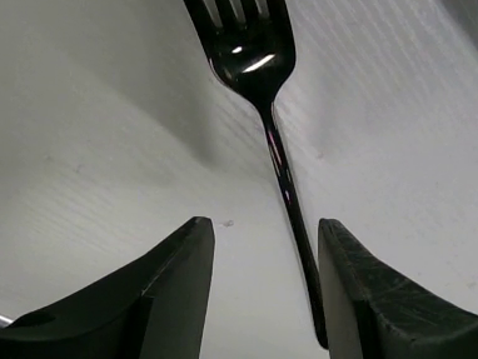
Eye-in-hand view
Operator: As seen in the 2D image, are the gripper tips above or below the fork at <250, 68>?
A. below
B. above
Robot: A.
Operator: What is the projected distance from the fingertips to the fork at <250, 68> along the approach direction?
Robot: 2.1 centimeters
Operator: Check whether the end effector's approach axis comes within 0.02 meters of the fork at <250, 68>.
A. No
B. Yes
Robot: A.
